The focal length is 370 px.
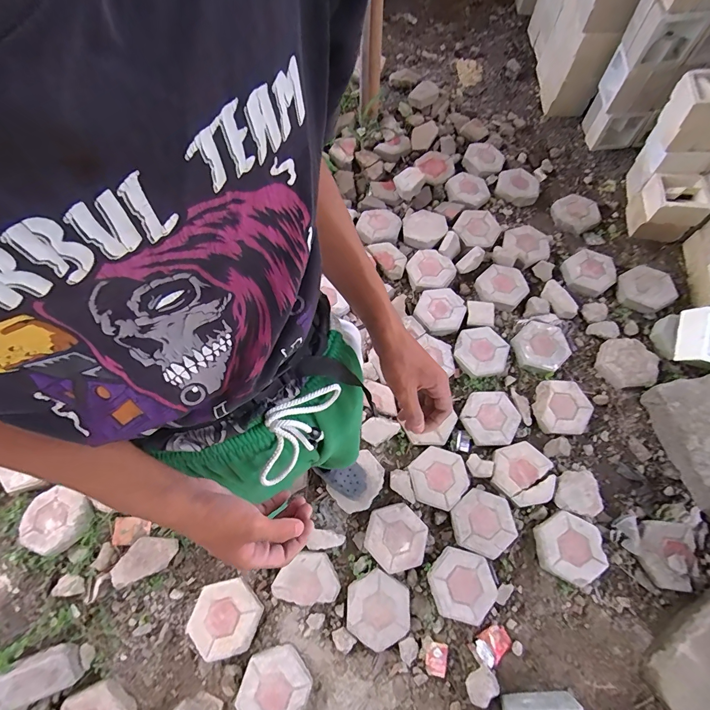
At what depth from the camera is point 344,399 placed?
48.7cm

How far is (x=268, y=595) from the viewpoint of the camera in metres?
1.189

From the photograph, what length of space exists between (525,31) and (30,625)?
3354mm

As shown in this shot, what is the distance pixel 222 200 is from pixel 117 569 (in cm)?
139.9

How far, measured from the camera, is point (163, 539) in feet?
3.965

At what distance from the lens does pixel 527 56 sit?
2.011m

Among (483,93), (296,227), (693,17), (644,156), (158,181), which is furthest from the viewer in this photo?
(483,93)

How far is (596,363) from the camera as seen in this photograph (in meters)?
1.419

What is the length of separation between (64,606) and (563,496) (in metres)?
1.635

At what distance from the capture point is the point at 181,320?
26.1cm

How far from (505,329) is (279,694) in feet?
4.731

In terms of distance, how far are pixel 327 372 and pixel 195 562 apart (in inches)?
45.89

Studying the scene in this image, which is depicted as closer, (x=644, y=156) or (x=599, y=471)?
(x=599, y=471)

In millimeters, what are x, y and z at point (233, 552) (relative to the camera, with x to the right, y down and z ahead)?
(-111, 180, 335)

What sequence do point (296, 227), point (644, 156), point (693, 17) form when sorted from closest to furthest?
point (296, 227)
point (693, 17)
point (644, 156)

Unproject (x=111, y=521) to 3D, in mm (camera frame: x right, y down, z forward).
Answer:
(-812, 556, 1222)

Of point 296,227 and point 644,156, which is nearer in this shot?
point 296,227

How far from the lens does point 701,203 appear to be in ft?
4.899

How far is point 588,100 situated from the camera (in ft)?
5.707

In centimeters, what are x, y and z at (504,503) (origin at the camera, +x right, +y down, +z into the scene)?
(50.9, 50.6, 124.8)

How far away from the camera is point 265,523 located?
1.136 feet

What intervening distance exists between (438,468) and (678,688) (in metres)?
0.821
